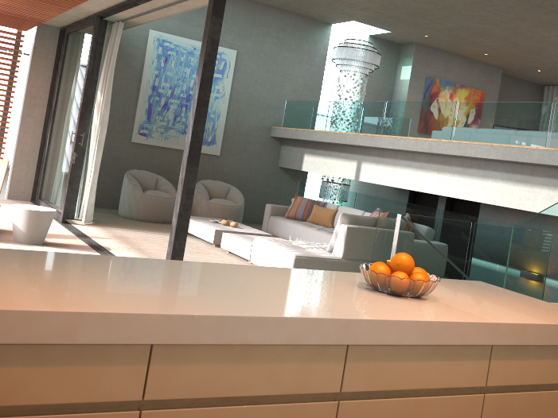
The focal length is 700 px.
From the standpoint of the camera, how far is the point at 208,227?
1003 centimetres

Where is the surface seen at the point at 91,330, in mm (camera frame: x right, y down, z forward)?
(-452, 293, 1769)

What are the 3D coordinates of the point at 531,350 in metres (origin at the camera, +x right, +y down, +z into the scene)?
(0.92, 0.52, 2.55)

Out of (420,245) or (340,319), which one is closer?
(340,319)

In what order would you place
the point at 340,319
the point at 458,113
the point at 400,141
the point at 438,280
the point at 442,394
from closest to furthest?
the point at 340,319
the point at 442,394
the point at 438,280
the point at 458,113
the point at 400,141

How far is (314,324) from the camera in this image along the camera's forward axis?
81.5 inches

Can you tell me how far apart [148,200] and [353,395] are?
9619 mm

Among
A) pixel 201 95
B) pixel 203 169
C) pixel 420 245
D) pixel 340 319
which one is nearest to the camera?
pixel 340 319

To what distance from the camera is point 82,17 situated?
34.2 feet

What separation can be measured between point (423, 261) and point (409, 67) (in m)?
8.09

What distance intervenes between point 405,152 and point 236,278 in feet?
27.9

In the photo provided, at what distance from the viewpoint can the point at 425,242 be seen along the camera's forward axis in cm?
773

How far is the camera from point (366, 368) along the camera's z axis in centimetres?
220

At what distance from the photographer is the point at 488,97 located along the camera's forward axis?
15948 millimetres

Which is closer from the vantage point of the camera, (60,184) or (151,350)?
(151,350)

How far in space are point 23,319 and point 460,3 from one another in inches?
415

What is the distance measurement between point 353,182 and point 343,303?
1251 cm

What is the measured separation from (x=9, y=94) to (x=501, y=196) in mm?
8040

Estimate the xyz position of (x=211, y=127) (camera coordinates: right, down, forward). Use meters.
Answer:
(-1.28, -1.55, 13.39)

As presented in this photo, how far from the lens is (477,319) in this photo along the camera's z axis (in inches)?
95.1

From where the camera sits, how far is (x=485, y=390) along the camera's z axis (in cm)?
250

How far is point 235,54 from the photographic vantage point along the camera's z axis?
44.0 feet

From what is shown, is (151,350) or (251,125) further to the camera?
(251,125)
